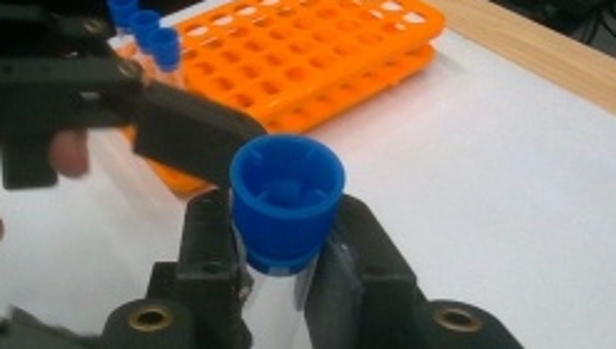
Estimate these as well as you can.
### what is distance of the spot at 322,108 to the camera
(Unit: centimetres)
around 38.8 centimetres

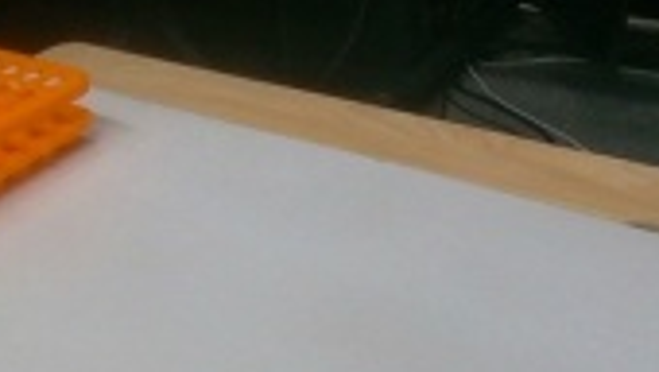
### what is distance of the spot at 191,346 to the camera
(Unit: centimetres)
around 38.1 centimetres

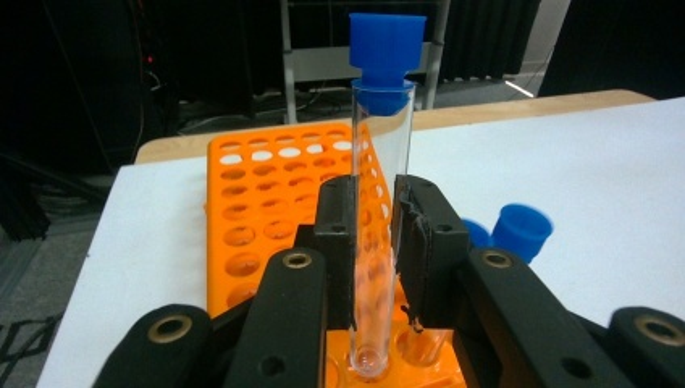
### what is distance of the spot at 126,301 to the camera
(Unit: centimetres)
around 22.0 centimetres

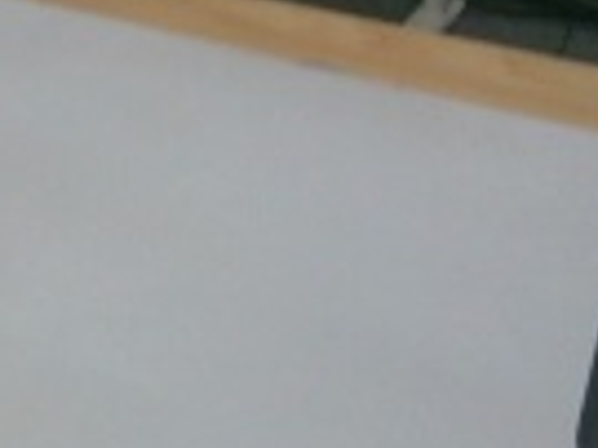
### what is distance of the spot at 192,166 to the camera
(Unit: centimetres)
around 41.6 centimetres

